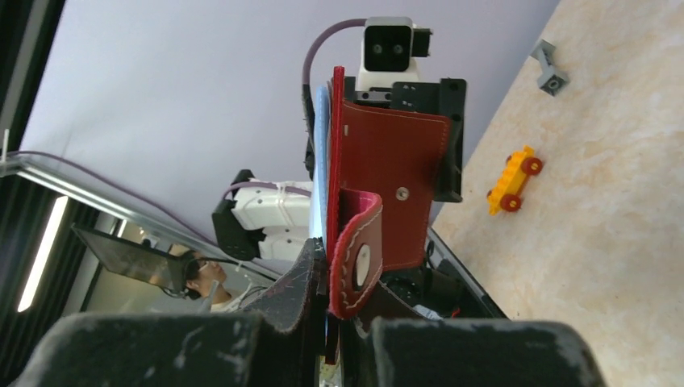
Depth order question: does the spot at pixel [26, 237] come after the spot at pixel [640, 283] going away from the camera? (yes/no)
Yes
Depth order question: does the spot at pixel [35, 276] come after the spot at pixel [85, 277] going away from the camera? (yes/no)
No
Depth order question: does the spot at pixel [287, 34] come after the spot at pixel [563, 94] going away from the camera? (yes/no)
Yes
